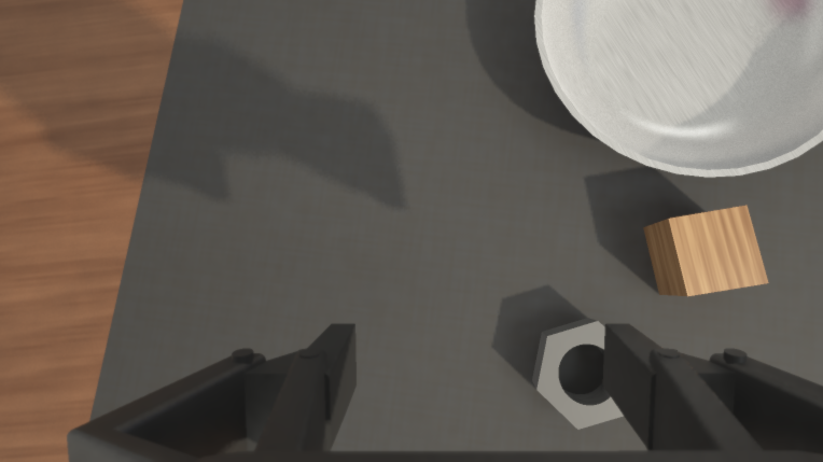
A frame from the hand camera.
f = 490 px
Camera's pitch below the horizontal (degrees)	79
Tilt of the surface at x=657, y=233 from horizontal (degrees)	90
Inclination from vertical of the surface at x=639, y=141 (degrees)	46
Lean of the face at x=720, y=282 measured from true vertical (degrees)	90
